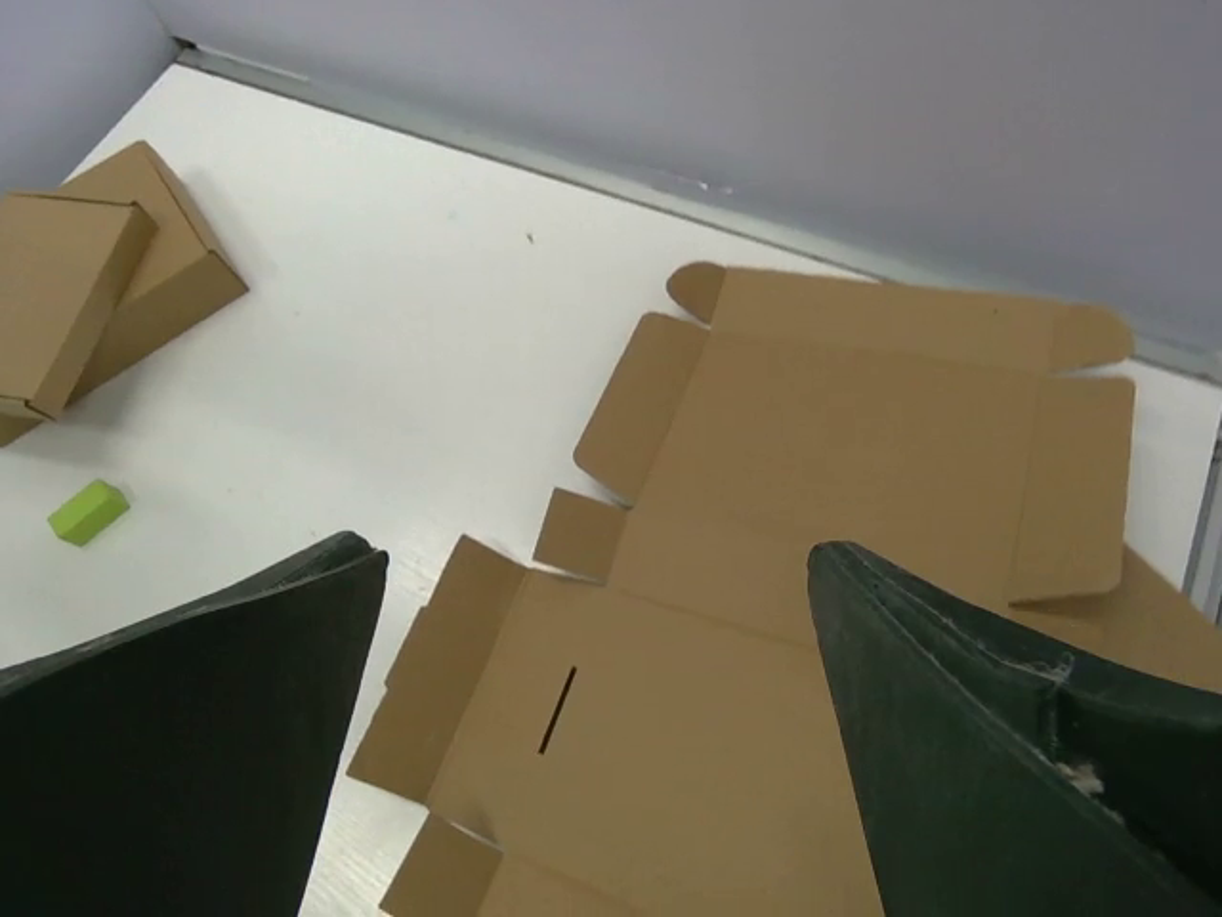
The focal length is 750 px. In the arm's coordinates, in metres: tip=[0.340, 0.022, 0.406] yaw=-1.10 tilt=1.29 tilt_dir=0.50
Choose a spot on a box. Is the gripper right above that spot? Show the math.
Box: pixel (841, 495)
Going straight down, the gripper lands at: (670, 714)
Gap right in the image ≈ 0.128 m
Gap up in the image ≈ 0.148 m
Image right, in the arm's axes = (cos(yaw), sin(yaw)) = (cos(-1.10), sin(-1.10)) = (0.454, -0.891)
Image up, in the arm's axes = (-sin(yaw), cos(yaw)) = (0.891, 0.454)
Move = gap right · image right + gap up · image up = 0.128 · (0.454, -0.891) + 0.148 · (0.891, 0.454) = (0.190, -0.047) m
Goal = tip + move = (0.340, 0.022) + (0.190, -0.047) = (0.530, -0.025) m
Distance to move = √(0.190² + (-0.047)²) = 0.196 m
Lined up (within 0.02 m)? 0.196 ≥ 0.02, so no
